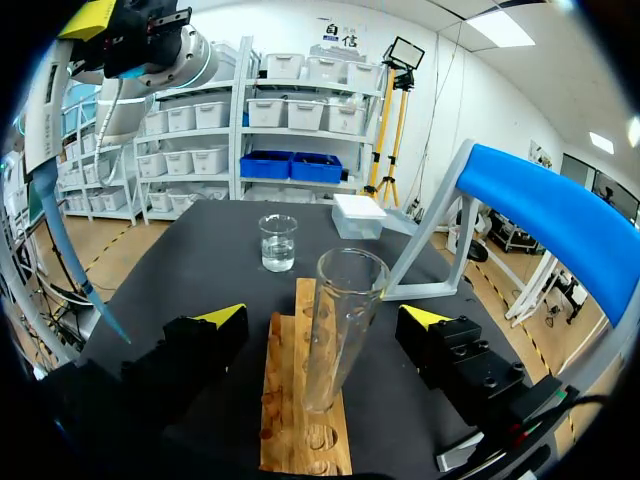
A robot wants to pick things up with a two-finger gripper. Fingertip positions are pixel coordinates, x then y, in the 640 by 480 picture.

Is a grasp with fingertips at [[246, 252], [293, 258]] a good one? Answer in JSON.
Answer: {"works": false, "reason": "misses"}

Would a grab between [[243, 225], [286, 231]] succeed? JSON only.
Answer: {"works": false, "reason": "finger_hits_object"}

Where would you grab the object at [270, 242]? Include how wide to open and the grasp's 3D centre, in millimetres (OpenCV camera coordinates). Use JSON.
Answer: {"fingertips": [[253, 238], [302, 238]], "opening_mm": 84, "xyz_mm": [-79, 8, 354]}

